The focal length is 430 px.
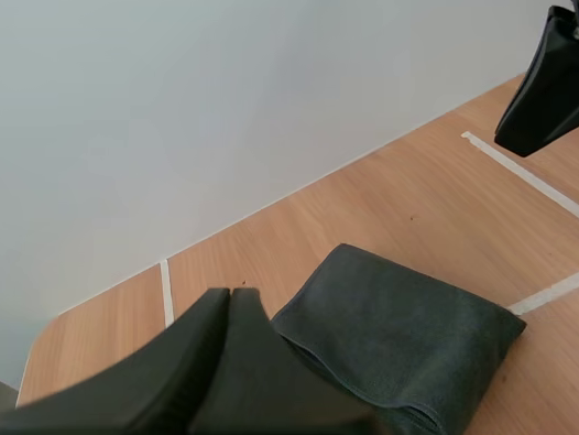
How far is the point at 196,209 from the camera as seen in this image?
0.58 meters

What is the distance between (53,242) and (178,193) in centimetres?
17.6

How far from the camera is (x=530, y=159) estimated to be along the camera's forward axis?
49.1 cm

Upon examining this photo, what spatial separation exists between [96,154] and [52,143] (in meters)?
0.05

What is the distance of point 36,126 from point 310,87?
12.53 inches

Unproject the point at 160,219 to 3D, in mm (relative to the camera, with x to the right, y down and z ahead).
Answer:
(-176, 3, 577)

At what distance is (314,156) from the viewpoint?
58.9cm

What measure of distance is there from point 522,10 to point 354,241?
377 millimetres

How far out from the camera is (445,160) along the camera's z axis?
0.54 meters

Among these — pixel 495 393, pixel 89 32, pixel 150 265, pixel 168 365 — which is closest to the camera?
pixel 168 365

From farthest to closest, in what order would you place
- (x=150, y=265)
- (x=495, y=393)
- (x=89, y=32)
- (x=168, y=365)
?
(x=150, y=265), (x=89, y=32), (x=495, y=393), (x=168, y=365)

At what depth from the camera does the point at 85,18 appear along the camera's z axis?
1.334 feet

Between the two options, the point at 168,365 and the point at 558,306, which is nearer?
the point at 168,365

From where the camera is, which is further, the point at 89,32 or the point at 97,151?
the point at 97,151

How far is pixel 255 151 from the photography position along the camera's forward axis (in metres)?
0.56

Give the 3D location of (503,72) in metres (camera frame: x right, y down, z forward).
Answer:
(0.301, -0.205, 0.597)

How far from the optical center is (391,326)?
371 millimetres

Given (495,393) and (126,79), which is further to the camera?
(126,79)

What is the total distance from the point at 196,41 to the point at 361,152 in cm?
27.5

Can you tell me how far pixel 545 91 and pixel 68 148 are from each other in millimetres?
466

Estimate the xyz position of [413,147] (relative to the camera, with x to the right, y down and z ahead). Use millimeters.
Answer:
(168, -97, 583)

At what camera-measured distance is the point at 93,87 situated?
1.471ft

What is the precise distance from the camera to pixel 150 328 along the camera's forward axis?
1.751 ft
